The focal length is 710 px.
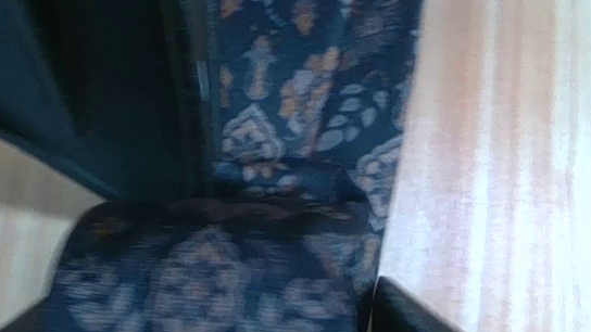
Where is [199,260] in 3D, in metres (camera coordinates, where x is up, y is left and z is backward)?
(-0.015, 0.015, -0.107)

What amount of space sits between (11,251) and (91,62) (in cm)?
6.2

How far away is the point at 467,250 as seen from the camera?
16.2 cm

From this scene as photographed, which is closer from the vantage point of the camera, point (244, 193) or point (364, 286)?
point (364, 286)

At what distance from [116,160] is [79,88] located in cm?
1.8

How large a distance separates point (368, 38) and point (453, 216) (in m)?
0.045

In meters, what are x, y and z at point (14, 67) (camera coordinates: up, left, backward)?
(0.016, 0.045, -0.110)

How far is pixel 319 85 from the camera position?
0.159 metres

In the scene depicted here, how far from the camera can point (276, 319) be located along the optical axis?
10.3 centimetres

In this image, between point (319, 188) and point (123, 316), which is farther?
point (319, 188)

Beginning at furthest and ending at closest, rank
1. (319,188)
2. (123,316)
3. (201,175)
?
1. (319,188)
2. (201,175)
3. (123,316)

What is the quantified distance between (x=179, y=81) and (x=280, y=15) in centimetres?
6.2

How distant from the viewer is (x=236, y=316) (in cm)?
10.3

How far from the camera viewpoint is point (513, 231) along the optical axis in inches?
6.48

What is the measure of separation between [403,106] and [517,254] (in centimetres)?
4.3

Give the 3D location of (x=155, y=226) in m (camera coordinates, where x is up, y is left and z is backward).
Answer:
(-0.010, 0.023, -0.112)

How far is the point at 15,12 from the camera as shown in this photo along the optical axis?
0.092 meters

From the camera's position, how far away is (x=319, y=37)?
0.162 meters

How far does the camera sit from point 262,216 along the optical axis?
11.5 cm

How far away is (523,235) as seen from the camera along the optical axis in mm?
165

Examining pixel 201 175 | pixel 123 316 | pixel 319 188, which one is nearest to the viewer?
pixel 123 316

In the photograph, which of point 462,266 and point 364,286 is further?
point 462,266

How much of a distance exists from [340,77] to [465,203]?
41 millimetres
